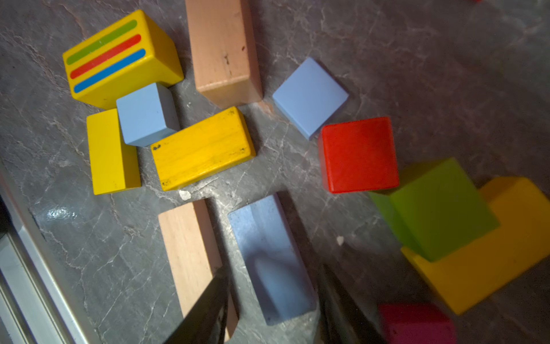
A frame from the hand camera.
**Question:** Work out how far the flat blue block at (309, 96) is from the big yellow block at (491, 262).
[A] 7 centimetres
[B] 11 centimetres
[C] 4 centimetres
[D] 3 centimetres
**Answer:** [B]

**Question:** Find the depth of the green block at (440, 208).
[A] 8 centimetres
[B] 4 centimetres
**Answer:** [A]

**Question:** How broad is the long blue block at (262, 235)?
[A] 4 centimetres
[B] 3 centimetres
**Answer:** [B]

